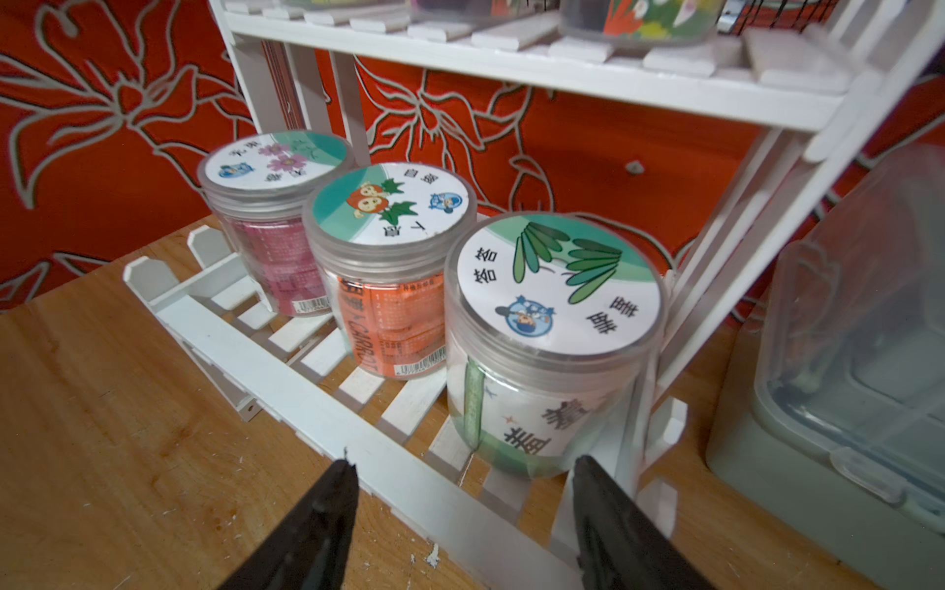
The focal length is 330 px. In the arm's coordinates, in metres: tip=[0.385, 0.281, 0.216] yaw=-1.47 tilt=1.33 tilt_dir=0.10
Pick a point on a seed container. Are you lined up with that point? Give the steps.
Seed container: at (551, 306)
Going straight down, the gripper lands at: (461, 538)
Error right in the image ≈ 0.030 m
Error up in the image ≈ 0.044 m
Image right, in the arm's axes = (cos(yaw), sin(yaw)) = (cos(-1.47), sin(-1.47)) = (0.101, -0.995)
Image up, in the arm's axes = (-sin(yaw), cos(yaw)) = (0.995, 0.101)
Move = error right × image right + error up × image up = 0.030 × (0.101, -0.995) + 0.044 × (0.995, 0.101) = (0.047, -0.025) m
Goal = tip + move = (0.385, 0.281) + (0.047, -0.025) = (0.432, 0.256) m
Distance to move = √(0.047² + (-0.025)²) = 0.053 m
Lined up (within 0.02 m)? 0.053 ≥ 0.02, so no
